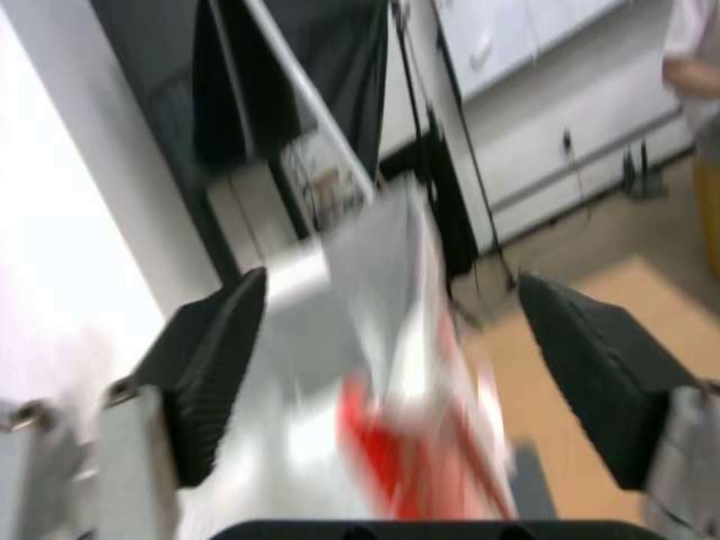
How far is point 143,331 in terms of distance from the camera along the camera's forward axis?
2.471 ft

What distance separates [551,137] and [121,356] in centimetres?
260.3

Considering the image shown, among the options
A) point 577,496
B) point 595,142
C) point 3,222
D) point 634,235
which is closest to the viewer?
point 577,496

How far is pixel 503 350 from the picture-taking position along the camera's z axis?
0.59 metres

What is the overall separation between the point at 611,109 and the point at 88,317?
9.398ft

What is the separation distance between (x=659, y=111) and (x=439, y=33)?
1.51 metres

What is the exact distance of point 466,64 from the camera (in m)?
2.06

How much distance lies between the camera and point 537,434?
17.55 inches

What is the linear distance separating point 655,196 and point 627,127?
413 millimetres

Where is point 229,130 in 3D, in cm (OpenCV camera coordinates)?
(-32.5, -26.2, 88.7)

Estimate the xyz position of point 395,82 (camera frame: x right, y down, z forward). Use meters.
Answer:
(0.225, -0.939, 2.380)

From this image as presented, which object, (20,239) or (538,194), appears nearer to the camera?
(20,239)

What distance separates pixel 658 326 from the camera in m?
0.47

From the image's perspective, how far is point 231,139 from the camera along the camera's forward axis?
893 millimetres

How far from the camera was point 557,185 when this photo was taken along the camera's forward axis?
2510 mm

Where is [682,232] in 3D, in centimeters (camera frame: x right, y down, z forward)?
(161.9, -15.4, 181.4)

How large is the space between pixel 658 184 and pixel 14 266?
2.98m

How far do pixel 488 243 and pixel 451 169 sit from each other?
0.52 m

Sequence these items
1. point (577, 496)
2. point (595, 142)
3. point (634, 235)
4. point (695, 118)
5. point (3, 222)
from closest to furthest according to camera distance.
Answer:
point (577, 496)
point (3, 222)
point (695, 118)
point (634, 235)
point (595, 142)

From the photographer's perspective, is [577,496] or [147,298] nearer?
[577,496]

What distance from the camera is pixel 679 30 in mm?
1210

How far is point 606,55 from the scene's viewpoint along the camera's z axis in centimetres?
226.5
